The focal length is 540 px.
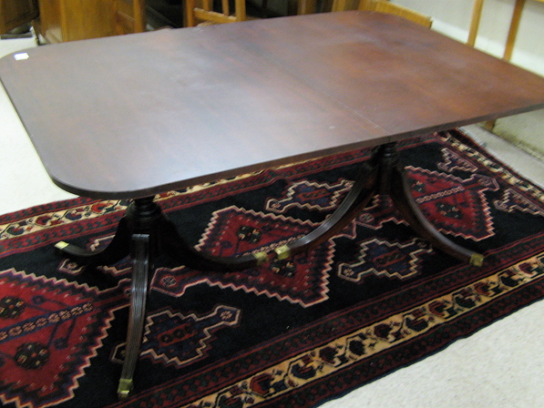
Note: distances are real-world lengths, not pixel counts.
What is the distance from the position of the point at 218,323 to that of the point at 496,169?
1601 mm

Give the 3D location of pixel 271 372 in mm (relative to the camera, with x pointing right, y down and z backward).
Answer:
(-3, 499, -1594)

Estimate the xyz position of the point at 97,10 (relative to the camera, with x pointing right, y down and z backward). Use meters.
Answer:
(-1.05, -1.16, -3.23)

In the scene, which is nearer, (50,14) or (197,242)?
(197,242)

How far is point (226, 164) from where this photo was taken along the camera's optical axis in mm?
1192

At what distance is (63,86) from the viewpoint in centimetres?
146

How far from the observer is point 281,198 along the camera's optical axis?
2306 mm

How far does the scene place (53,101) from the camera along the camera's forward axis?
1382 millimetres

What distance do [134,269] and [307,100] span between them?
71cm

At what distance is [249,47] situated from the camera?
1.80 meters

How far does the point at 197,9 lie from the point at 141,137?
2022mm

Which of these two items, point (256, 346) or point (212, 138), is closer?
point (212, 138)

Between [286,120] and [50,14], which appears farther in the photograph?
[50,14]

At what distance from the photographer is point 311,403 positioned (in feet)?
4.98

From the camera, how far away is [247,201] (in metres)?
2.28

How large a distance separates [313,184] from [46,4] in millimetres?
2179

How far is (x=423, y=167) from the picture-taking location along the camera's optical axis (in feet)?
8.40

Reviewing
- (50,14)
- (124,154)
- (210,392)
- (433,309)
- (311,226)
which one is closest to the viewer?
(124,154)

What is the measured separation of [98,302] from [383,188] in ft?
3.49

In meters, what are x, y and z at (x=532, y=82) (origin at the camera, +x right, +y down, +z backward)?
(0.78, -0.37, -1.60)

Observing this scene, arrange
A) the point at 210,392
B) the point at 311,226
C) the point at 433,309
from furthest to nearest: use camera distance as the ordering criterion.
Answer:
the point at 311,226, the point at 433,309, the point at 210,392

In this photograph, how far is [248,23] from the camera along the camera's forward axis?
200 centimetres

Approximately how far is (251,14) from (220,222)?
2.10m
